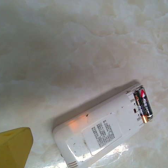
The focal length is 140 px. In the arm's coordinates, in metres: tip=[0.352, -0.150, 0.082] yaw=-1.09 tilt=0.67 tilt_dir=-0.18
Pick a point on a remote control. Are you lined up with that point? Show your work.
Remote control: pixel (102, 134)
Going straight down, the gripper lands at: (77, 121)
Error right in the image ~ 0.027 m
Error up in the image ~ -0.017 m
Image right, in the arm's axes = (cos(yaw), sin(yaw)) = (cos(-1.09), sin(-1.09)) = (0.462, -0.887)
Image up, in the arm's axes = (-sin(yaw), cos(yaw)) = (0.887, 0.462)
Move = error right * image right + error up * image up = 0.027 * (0.462, -0.887) + (-0.017) * (0.887, 0.462) = (-0.003, -0.032) m
Goal = tip + move = (0.352, -0.150) + (-0.003, -0.032) = (0.349, -0.182) m
Distance to move = sqrt((-0.003)**2 + (-0.032)**2) = 0.032 m
Lined up (within 0.02 m)? 0.032 >= 0.02, so no
